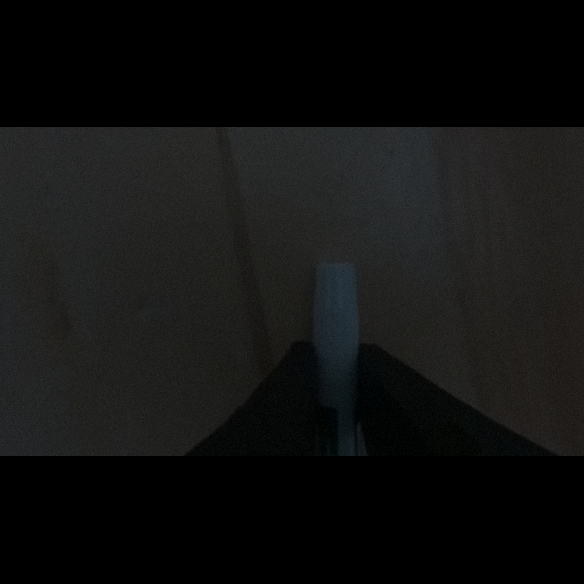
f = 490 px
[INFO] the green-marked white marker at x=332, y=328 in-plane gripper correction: 0.1 in to the left; 0.3 in up
